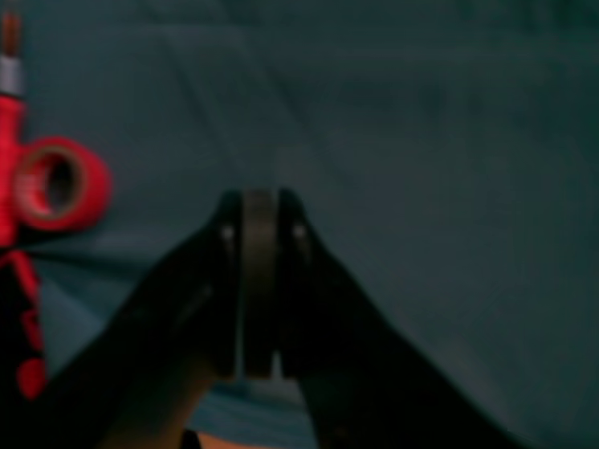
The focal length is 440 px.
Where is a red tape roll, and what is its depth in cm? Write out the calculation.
Position in the image: (52, 210)
Opposite edges: (14, 183), (110, 183)
Apparent span = 110 - 14 = 96 px
Physical span: about 4.9 cm
Distance from the camera = focal length * physical span / apparent span = 440 * 4.9 / 96 = 22.5 cm
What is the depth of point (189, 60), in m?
0.214
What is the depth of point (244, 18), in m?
0.205
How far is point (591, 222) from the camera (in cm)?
17.1
